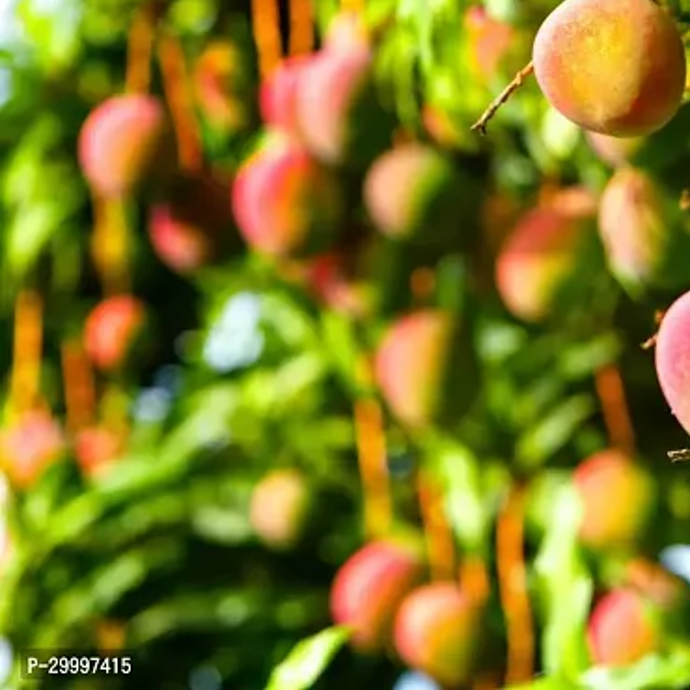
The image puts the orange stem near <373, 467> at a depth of 2.14 m.
